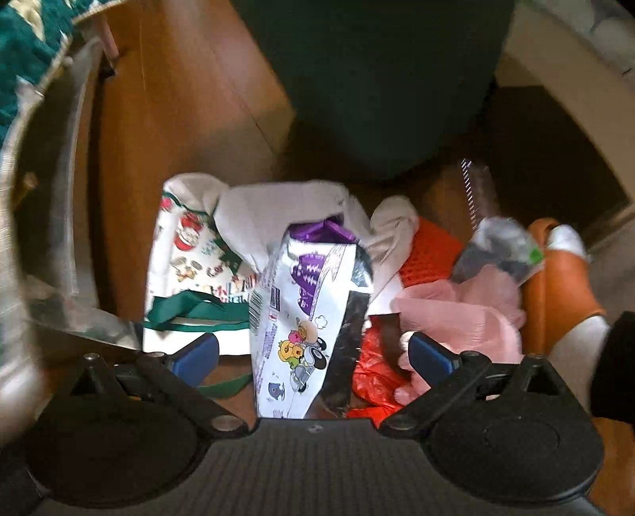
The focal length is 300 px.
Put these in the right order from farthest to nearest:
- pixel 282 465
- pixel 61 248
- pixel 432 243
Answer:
pixel 432 243, pixel 61 248, pixel 282 465

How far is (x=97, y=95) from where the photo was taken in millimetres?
386

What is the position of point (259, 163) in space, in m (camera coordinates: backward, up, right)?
(-0.336, 0.120, -0.066)

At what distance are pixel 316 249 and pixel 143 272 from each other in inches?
8.56

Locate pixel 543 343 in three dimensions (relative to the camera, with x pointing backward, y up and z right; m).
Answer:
(-0.244, -0.085, 0.249)

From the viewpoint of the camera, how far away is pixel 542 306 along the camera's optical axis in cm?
25.0

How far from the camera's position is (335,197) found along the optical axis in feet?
0.867

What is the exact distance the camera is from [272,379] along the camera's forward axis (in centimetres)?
19.6

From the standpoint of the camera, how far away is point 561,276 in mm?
242

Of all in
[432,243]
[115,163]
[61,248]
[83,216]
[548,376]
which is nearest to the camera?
[548,376]

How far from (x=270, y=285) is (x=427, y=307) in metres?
0.119

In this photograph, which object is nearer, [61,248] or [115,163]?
[61,248]

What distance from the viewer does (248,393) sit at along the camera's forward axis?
25.3 cm

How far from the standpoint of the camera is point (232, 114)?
0.363 m

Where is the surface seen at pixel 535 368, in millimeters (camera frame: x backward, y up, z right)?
(-75, -35, 74)

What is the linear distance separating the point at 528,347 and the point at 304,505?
326 millimetres

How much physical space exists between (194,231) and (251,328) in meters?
0.128

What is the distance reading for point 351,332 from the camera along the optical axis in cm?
16.9

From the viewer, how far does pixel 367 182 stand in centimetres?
33.0

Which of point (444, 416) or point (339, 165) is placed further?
point (339, 165)

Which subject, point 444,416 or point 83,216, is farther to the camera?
point 83,216

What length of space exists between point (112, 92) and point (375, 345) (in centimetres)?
59.7

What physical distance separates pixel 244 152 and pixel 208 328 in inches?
8.57
